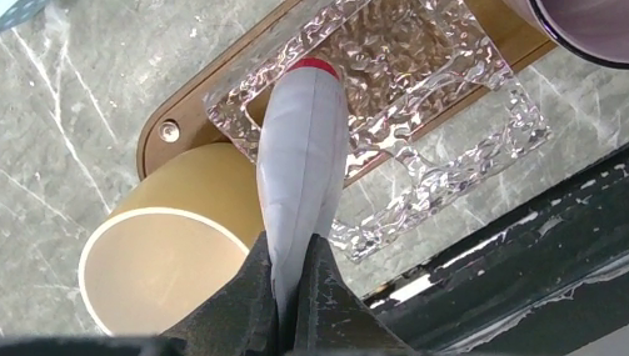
Operator: Depth check: which is nearer the camera, pixel (558,54) or pixel (470,120)?
Robot: Pixel (470,120).
Operator: Compute the depth of pixel (213,306) in camera coordinates. [inches]
Robot: Roughly 3.6 inches.
Operator: How far is pixel (240,141) from me, looking through this camera, in inches?
Robot: Roughly 8.4 inches.
Operator: Let me know the depth of pixel (390,118). [inches]
Robot: Roughly 8.2 inches.
Operator: Which of pixel (362,4) and pixel (303,274) is at the greater distance from the camera?
Robot: Pixel (362,4).
